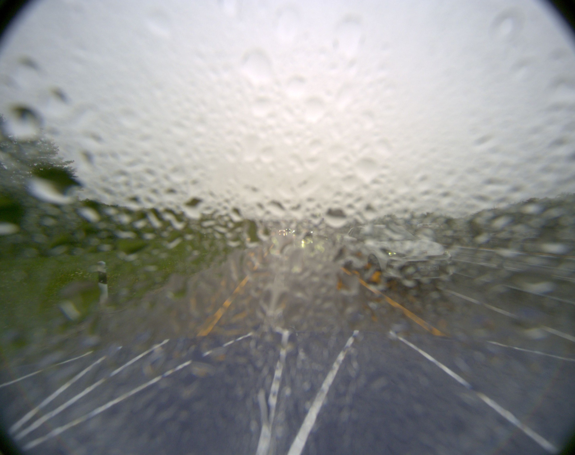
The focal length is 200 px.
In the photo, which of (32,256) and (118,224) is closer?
(32,256)

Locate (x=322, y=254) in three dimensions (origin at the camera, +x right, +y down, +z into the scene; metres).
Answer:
(2.10, 1.51, 12.35)

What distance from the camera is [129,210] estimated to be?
42.1 meters

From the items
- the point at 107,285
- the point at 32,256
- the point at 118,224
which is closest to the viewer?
the point at 107,285

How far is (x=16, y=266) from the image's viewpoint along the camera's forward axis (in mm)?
10988

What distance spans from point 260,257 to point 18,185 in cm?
1776

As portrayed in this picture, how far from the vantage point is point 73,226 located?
50.7ft

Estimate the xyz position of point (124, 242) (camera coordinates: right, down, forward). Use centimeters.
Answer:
(-1506, 115, 1849)

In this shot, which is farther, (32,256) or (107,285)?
(32,256)

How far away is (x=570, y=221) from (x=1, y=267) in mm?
57676

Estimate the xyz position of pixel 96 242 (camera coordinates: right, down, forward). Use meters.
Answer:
(-15.69, 1.07, 16.52)

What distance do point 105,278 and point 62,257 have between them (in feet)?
34.2

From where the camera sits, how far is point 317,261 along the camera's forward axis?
1009 cm

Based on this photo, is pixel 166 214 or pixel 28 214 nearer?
pixel 28 214

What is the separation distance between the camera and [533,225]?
3433 centimetres

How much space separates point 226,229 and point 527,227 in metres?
63.7

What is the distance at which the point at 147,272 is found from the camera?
9.38m

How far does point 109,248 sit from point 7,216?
5780 millimetres

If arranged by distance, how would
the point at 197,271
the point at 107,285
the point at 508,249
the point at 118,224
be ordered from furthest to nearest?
the point at 118,224
the point at 508,249
the point at 197,271
the point at 107,285

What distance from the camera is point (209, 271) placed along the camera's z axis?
8637mm

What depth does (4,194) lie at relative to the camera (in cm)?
1388

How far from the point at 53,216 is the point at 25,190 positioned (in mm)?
2741

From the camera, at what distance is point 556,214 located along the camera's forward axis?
29775 mm
